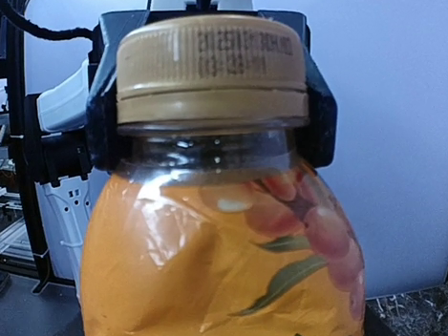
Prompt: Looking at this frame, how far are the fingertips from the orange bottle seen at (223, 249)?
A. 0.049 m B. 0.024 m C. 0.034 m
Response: A

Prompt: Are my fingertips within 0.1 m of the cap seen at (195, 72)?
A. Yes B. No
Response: A

